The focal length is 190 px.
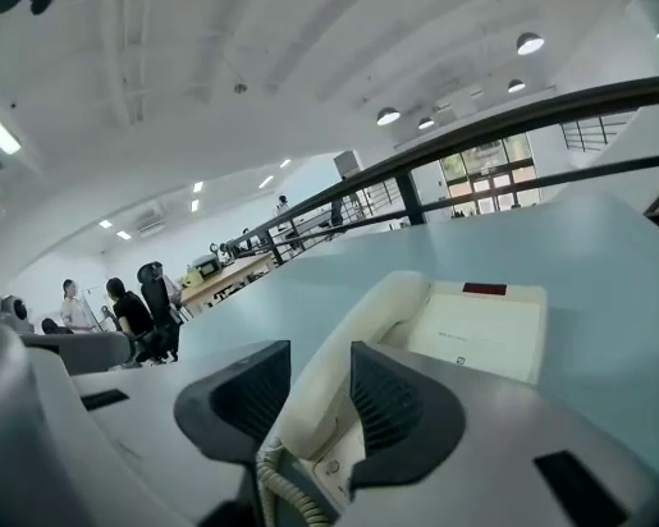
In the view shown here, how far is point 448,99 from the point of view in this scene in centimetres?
396.0

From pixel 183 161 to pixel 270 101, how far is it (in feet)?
7.39

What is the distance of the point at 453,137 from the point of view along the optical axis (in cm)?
50.2

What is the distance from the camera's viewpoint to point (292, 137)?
385.5cm

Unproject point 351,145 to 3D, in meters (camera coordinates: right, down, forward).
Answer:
(0.655, -3.464, 5.060)

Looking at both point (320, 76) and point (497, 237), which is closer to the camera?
point (497, 237)

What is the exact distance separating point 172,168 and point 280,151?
2.24 m

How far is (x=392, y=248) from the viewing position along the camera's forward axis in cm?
58.4

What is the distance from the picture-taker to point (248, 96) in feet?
9.56

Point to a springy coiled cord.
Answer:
(279, 504)

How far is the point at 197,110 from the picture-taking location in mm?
2434

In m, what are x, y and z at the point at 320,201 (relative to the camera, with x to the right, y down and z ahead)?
(-0.052, -0.362, 1.091)

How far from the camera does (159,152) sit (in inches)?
87.20

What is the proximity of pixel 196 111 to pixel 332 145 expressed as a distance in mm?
3351

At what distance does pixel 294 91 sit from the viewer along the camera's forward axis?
10.770 ft

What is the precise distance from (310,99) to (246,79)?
180.1cm

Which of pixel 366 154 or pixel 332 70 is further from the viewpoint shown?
pixel 366 154

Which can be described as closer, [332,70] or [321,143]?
[332,70]
